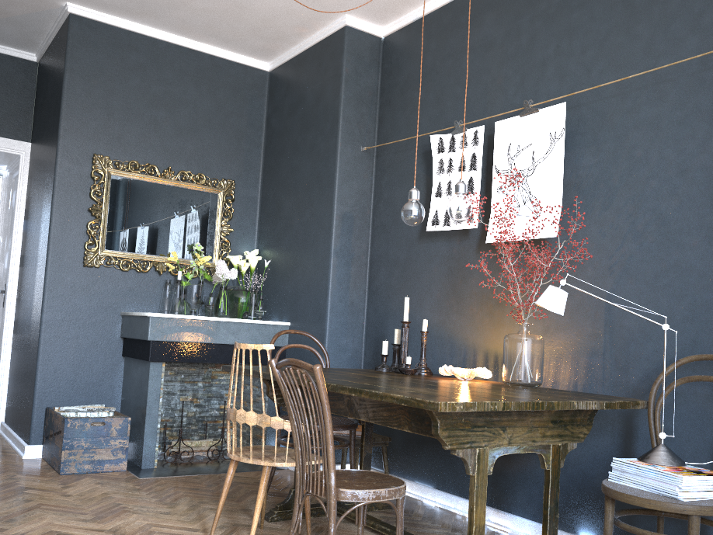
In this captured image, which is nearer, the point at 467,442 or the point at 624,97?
the point at 467,442

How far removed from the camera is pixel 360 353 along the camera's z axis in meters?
4.54

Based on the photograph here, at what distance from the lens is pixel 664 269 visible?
2858mm

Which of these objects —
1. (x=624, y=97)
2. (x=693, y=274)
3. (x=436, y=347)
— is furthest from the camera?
(x=436, y=347)

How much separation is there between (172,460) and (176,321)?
952mm

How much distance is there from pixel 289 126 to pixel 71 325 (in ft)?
6.80

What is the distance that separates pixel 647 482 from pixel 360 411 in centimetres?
109

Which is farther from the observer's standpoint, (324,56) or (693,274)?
(324,56)

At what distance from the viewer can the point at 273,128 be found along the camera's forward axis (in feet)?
17.5

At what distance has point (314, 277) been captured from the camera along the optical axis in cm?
459

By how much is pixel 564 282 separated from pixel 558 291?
0.05 metres

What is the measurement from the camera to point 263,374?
3.00 m

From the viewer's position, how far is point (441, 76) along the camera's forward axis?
4193mm

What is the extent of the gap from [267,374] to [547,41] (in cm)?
217

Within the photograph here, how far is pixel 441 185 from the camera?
393 cm

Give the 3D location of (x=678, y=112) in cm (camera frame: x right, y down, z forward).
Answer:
(134, -64, 289)

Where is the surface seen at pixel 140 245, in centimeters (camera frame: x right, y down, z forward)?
(-152, -15, 483)

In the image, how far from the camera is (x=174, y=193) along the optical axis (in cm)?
499

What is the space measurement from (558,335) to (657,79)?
3.97 ft

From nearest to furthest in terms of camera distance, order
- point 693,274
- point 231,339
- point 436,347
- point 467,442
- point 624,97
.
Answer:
point 467,442
point 693,274
point 624,97
point 436,347
point 231,339

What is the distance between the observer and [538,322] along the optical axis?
3.37m

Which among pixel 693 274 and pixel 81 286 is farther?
pixel 81 286

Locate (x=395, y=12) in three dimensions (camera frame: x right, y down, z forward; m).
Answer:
(0.25, -1.64, 4.48)
